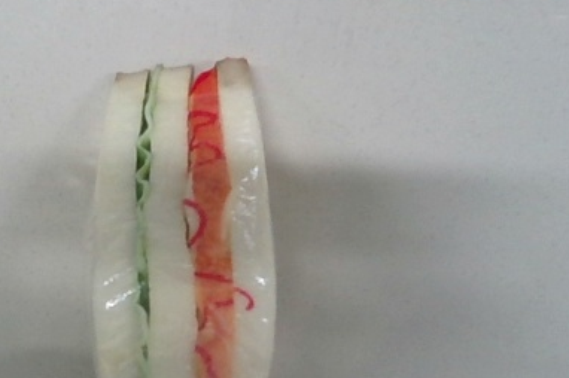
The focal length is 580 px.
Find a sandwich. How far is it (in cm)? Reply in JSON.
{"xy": [185, 299], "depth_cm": 14.3}
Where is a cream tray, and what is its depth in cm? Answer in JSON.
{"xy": [477, 106], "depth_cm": 20.6}
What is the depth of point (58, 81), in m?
0.198
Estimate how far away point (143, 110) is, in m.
0.164
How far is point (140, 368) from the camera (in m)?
0.141
